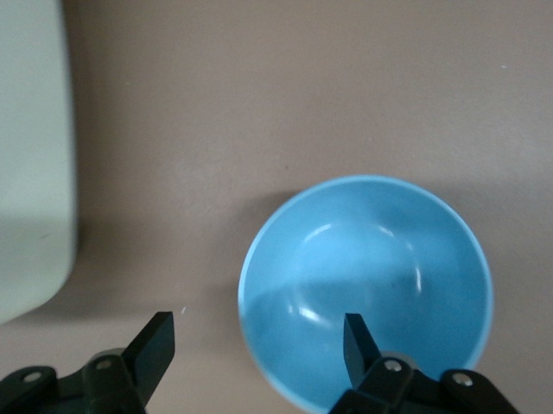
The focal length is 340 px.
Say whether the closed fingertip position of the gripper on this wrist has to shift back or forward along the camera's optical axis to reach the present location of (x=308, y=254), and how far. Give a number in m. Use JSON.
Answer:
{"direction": "forward", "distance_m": 0.059}

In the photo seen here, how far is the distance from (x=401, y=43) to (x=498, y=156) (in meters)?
0.102

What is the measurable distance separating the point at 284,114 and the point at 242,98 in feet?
0.101

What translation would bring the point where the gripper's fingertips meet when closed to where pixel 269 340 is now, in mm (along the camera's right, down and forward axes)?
(4, 15, 33)

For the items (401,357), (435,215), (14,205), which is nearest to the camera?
(401,357)

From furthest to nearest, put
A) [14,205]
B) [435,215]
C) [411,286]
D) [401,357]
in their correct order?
[411,286], [435,215], [14,205], [401,357]

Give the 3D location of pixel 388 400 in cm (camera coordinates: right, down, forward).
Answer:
(3.0, 5.3, 9.2)

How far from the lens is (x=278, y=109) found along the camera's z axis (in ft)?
0.749

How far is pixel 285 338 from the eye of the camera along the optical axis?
0.681 feet

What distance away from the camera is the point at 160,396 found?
0.785 feet

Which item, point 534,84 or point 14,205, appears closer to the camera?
point 14,205

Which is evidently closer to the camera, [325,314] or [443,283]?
[443,283]

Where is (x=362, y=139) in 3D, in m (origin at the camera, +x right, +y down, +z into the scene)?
(0.057, -0.049, 0.228)

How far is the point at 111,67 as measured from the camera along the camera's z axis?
0.750ft

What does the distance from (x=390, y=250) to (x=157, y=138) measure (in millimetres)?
175

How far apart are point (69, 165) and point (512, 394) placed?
1.100 feet

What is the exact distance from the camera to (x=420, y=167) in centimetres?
22.8

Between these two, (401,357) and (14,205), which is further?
(14,205)

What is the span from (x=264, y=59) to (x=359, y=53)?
6.4cm

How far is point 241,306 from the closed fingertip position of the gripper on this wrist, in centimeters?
2.7

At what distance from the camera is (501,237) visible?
0.230 m

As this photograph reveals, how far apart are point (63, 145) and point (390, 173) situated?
209 mm

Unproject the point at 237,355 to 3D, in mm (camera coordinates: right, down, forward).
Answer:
(-30, 103, 237)

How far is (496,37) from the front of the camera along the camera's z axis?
22.4 centimetres

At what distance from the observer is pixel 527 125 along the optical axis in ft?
0.741

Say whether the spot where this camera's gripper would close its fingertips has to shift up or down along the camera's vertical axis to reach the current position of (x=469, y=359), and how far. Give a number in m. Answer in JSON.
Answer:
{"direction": "down", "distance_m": 0.019}

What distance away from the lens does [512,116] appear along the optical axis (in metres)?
0.226
